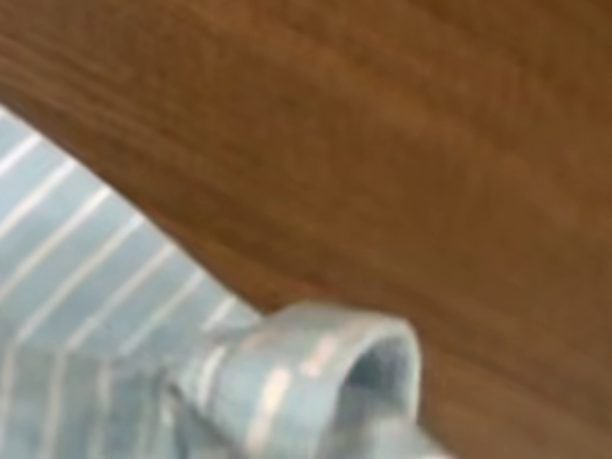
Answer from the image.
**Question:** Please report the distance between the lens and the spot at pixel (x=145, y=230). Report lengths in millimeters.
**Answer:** 183 mm.

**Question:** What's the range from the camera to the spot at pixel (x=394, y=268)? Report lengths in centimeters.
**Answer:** 20.1 cm.

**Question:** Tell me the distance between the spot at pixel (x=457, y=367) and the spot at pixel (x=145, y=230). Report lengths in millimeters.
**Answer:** 91 mm.

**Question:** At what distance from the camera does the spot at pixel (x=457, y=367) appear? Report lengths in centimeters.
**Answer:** 20.0 cm.

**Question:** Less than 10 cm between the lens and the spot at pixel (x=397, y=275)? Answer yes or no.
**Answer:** No.

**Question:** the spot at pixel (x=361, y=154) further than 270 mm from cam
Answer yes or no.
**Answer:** No.

